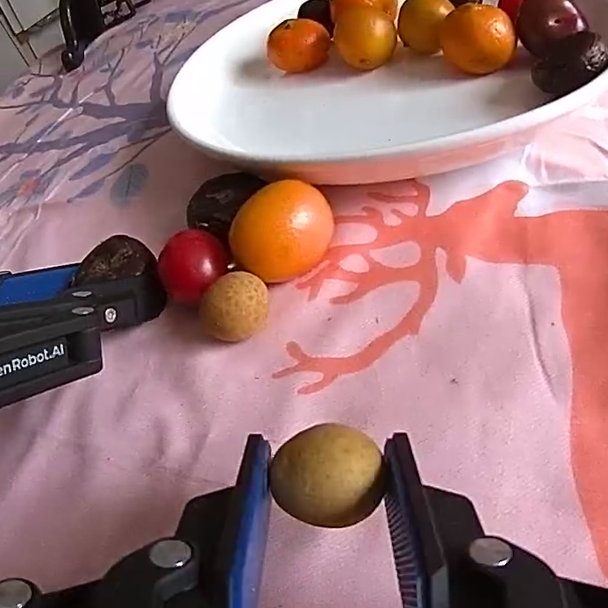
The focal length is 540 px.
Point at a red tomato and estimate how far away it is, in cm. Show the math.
Pixel: (195, 259)
Edges: (166, 290), (214, 236)
Apparent span = √((214 - 166)² + (290 - 236)²) = 72 px
Physical span ≈ 2.8 cm
Depth = focal length · physical span / apparent span = 540 · 2.8 / 72 = 21.0 cm
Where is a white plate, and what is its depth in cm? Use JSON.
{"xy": [414, 116], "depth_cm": 24.8}
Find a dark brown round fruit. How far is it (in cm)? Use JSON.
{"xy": [550, 17], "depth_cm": 22.6}
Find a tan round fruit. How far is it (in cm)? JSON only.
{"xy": [326, 472], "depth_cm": 10.7}
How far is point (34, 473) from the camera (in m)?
0.181
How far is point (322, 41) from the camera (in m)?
0.293
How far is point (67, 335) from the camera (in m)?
0.141
